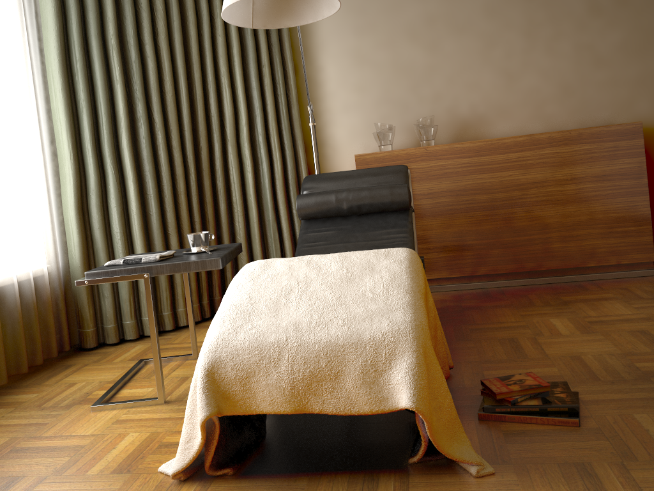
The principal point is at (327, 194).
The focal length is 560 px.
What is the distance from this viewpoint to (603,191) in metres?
3.29

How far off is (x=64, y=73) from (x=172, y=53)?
2.10 feet

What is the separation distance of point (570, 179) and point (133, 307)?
259cm

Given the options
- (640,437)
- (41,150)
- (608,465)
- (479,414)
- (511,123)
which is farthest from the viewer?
(511,123)

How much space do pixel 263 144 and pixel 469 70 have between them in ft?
4.84

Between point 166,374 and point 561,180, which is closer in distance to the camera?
point 166,374

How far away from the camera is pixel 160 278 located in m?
3.16

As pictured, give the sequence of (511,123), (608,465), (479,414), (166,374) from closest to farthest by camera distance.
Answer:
(608,465)
(479,414)
(166,374)
(511,123)

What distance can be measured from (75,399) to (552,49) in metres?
3.39

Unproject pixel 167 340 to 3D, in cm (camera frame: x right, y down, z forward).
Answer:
(-85, 78, 302)

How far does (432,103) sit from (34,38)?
2.42 meters

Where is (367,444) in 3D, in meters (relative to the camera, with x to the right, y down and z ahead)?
(0.12, 0.71, 1.61)

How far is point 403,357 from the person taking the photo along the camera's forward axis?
140 cm

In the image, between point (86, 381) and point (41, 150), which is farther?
point (41, 150)

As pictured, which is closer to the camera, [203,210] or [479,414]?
[479,414]

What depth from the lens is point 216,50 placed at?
3504 mm

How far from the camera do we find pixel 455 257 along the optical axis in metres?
3.44

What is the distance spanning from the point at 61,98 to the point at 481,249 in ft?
8.22

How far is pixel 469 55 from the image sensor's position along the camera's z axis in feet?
12.5

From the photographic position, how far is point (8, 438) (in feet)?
6.37

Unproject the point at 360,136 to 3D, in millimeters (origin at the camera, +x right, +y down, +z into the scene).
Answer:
(234, -406, 3941)

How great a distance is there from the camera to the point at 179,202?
3288 millimetres

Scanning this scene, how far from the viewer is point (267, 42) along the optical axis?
373 centimetres
